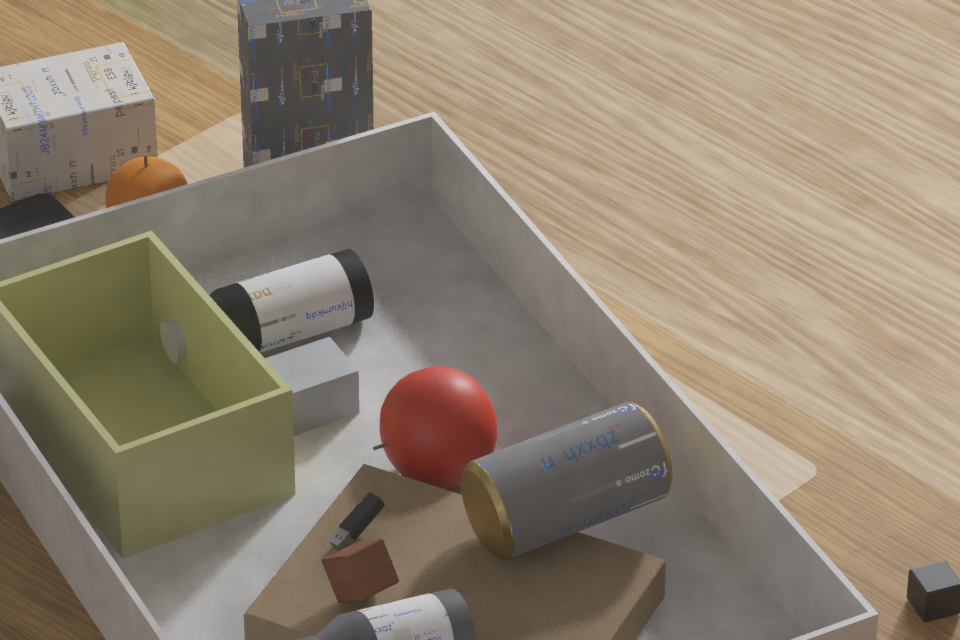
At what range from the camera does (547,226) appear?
15.066 feet

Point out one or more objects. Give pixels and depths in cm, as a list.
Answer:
- cube (934,591): 267.9 cm
- block (318,383): 282.1 cm

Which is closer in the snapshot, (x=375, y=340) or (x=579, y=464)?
(x=579, y=464)

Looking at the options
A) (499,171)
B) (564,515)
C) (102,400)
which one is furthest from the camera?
(499,171)

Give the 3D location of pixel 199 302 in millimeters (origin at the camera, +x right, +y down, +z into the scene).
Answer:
(-187, -12, 2816)

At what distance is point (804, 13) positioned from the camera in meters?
4.921

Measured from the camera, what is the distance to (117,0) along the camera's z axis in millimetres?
4938

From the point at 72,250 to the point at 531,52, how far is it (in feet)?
6.514

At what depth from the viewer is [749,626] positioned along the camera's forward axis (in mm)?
2686

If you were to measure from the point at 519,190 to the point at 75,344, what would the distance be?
5.901ft

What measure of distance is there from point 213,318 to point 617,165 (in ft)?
6.284

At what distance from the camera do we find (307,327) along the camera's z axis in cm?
289.2

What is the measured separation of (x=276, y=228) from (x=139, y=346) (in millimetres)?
150

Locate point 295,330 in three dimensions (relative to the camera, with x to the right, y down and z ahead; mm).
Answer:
(-126, 7, 2888)

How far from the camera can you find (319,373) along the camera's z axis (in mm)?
2829

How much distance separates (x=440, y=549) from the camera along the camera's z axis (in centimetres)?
269.4

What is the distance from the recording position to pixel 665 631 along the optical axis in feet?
8.801

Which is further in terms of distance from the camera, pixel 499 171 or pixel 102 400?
pixel 499 171
